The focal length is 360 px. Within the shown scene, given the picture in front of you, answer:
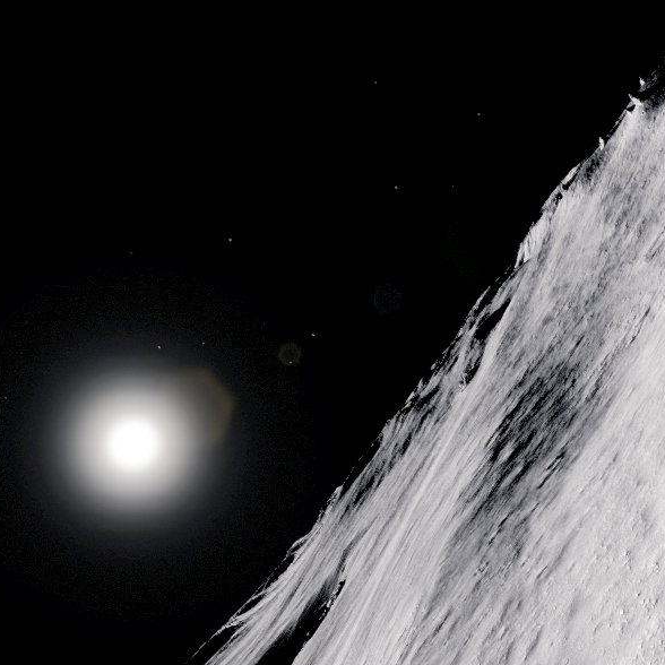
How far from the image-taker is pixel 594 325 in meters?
29.0

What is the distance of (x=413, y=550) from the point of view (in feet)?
89.2

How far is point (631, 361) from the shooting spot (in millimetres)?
16416

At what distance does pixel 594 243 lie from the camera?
178 ft

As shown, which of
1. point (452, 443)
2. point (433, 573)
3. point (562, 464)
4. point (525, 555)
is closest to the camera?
point (525, 555)

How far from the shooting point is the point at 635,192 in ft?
156

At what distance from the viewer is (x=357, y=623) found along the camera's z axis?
35.0 metres

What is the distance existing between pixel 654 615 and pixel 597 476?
662cm

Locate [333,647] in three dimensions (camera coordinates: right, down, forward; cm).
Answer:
(22, 4208, 4860)

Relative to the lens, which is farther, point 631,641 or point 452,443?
point 452,443

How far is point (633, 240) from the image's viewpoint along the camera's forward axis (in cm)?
3692

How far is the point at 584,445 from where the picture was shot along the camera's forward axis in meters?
13.9

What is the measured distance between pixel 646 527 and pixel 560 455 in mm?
9913

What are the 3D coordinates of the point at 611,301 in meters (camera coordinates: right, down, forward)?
(22.72, -2.52, 29.36)

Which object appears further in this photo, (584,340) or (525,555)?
(584,340)

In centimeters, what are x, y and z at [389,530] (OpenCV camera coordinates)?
(1143, 3899, 7130)

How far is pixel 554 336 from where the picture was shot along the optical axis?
131ft

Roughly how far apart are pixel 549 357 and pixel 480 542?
2528 centimetres

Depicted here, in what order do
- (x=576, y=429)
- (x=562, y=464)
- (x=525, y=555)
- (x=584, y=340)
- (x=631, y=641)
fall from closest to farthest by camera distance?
(x=631, y=641) → (x=525, y=555) → (x=562, y=464) → (x=576, y=429) → (x=584, y=340)

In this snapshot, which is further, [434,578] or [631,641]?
[434,578]

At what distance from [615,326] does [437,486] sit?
21499mm

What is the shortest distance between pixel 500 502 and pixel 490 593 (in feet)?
21.7

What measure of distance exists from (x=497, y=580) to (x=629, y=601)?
6980mm
